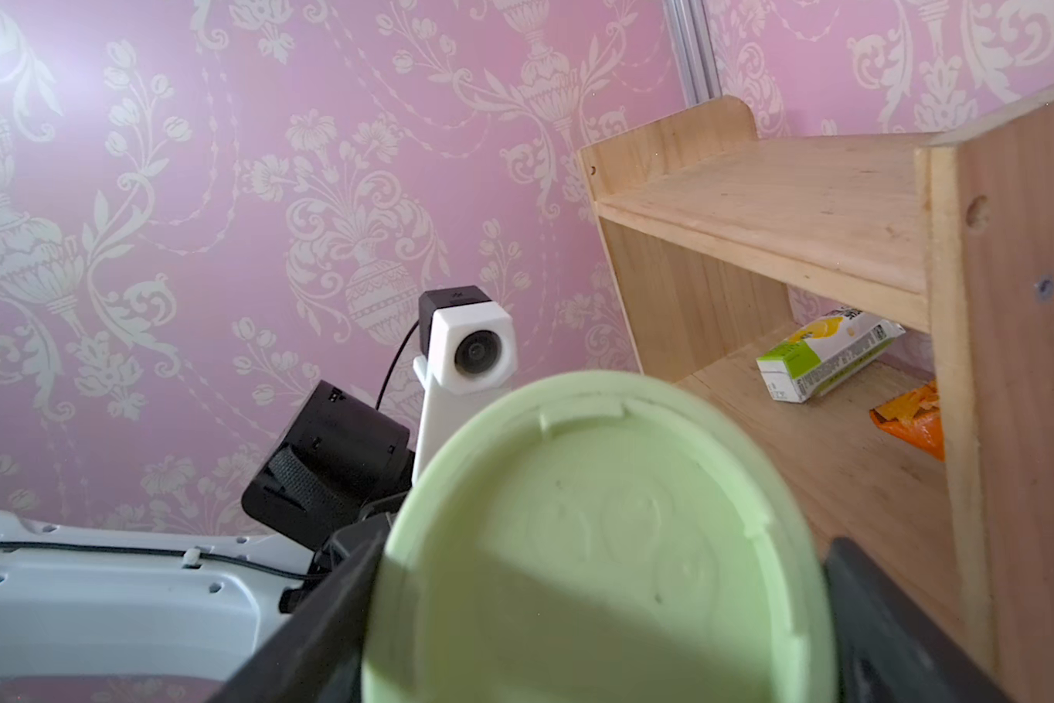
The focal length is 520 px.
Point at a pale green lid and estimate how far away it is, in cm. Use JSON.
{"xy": [600, 600], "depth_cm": 9.4}
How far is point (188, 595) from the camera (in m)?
0.272
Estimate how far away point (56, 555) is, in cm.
26.7
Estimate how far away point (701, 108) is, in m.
0.547
